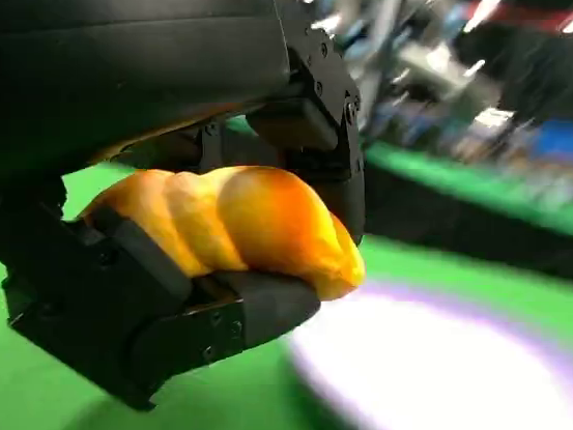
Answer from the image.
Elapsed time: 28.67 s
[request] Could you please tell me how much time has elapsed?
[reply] The elapsed time is 28.67 s.
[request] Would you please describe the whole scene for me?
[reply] A black robotic gripper is holding a yellow-orange, ridged object close to the camera. Below it is a bright green surface with a pale, rounded shape at the lower right. The background is a blur of dark areas and mixed colours.
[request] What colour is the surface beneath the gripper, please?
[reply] The surface is bright green.
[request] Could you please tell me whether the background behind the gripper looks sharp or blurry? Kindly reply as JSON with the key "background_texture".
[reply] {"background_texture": "blurry"}
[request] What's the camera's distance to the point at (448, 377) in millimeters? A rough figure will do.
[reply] 243 mm
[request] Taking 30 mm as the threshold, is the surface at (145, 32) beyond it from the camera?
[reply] yep
